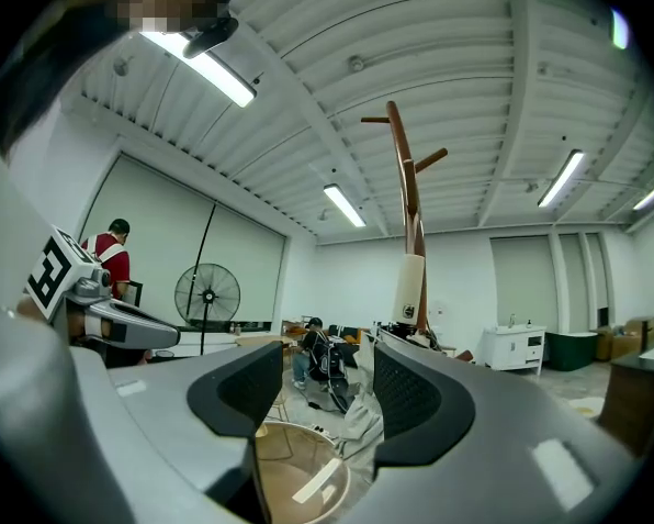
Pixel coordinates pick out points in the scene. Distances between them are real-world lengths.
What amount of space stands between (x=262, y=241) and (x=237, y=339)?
195.2 centimetres

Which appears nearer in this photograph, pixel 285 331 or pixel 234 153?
pixel 234 153

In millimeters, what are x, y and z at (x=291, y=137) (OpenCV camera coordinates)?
(-408, -1424, 1622)

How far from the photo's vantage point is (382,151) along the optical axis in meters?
1.676

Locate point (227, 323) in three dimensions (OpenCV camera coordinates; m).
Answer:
(-1.785, 1.105, 2.618)

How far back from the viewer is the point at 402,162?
31.0 centimetres

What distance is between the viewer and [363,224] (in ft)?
9.118

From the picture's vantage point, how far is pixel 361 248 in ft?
12.479

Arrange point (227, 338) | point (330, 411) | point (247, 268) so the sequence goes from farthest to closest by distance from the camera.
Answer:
point (247, 268)
point (227, 338)
point (330, 411)

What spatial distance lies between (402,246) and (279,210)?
105.23 inches

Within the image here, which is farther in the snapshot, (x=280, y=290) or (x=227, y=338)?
(x=280, y=290)

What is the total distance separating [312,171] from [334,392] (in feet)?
9.048

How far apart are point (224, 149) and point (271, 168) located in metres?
0.706

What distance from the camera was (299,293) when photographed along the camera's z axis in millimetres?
3778

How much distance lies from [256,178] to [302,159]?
884 mm

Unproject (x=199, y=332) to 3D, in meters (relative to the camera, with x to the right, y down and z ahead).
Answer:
(-2.010, 1.104, 2.109)

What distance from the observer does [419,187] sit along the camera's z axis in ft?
7.051

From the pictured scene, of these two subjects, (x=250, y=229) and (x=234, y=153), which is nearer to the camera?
(x=234, y=153)

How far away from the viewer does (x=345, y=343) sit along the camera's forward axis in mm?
2932

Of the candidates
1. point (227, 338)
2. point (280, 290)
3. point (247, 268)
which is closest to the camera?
point (227, 338)

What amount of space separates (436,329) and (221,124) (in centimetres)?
437.8

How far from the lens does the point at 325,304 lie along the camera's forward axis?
3.886m

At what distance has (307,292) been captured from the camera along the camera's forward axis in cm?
403.7
